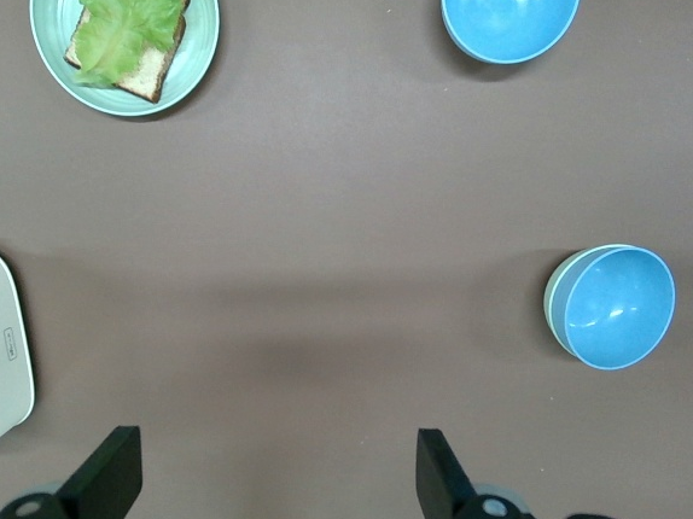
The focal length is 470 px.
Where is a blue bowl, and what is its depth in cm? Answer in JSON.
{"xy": [506, 15], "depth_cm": 49.5}
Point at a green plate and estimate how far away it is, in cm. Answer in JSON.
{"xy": [56, 9], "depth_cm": 49.9}
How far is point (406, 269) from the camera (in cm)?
55.1
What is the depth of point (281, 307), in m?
0.560
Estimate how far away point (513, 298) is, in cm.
55.6
